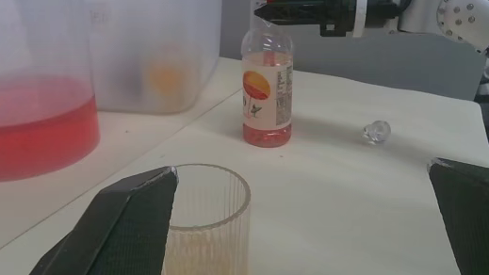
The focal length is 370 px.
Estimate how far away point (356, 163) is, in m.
0.445
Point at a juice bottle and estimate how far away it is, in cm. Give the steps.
Location: (267, 47)
Edge pixels: (242, 61), (292, 61)
Apparent size = 292 - 242 = 50 px
Actual size: about 6.0 cm
Depth = focal length * actual size / apparent size = 370 * 6.0 / 50 = 44.4 cm
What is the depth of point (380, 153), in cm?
47.0
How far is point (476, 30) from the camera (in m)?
0.362
